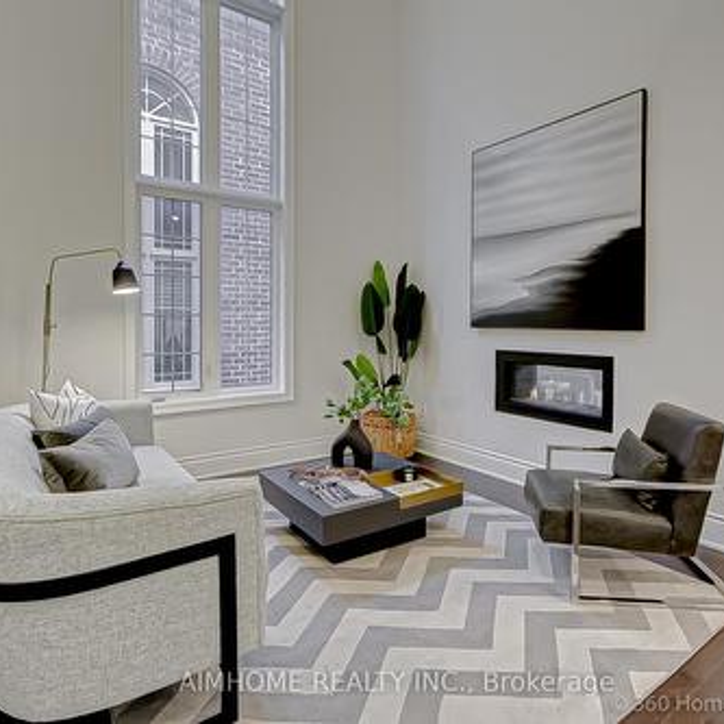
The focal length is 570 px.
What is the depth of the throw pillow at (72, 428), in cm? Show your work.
Edge pixels: (33, 443), (109, 416)
Physical size ≈ 36.4 cm
Size in the image = √((109 - 33)² + (443 - 416)²) = 81 px
Depth = focal length × physical size / size in the image = 570 × 36.4 / 81 = 256.1 cm
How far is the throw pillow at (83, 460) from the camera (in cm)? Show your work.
Edge pixels: (60, 479), (131, 445)
Physical size ≈ 31.0 cm
Size in the image = √((131 - 60)² + (479 - 445)²) = 79 px
Depth = focal length × physical size / size in the image = 570 × 31.0 / 79 = 223.7 cm
